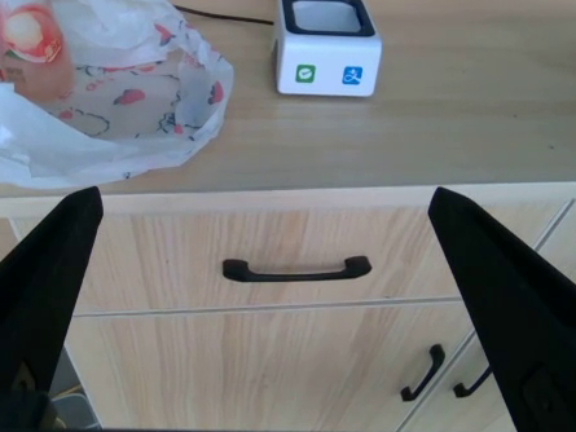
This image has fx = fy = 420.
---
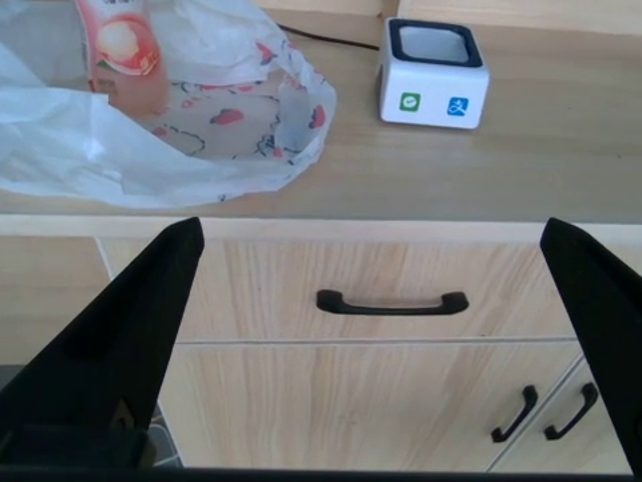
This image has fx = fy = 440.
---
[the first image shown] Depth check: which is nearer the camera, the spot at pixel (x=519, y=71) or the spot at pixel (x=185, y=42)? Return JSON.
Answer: {"value": "spot at pixel (x=185, y=42)"}
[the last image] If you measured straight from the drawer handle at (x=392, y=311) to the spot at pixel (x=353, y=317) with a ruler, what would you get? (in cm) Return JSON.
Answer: {"value_cm": 4.5}
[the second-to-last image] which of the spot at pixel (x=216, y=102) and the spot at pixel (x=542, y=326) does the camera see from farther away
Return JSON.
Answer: {"value": "spot at pixel (x=216, y=102)"}
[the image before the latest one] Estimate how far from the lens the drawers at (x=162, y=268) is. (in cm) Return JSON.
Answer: {"value_cm": 35.8}
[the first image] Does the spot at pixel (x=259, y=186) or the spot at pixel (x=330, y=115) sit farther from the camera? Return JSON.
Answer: {"value": "spot at pixel (x=330, y=115)"}
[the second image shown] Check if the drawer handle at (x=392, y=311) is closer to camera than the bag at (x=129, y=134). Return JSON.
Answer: {"value": false}
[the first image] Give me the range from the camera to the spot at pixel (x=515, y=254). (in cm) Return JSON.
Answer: {"value_cm": 10.1}
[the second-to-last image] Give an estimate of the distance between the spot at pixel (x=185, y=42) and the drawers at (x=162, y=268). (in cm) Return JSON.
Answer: {"value_cm": 22.0}
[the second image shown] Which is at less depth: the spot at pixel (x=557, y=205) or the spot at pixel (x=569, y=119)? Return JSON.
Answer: {"value": "spot at pixel (x=557, y=205)"}
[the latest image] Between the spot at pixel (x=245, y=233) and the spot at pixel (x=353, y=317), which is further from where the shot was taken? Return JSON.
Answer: {"value": "spot at pixel (x=353, y=317)"}
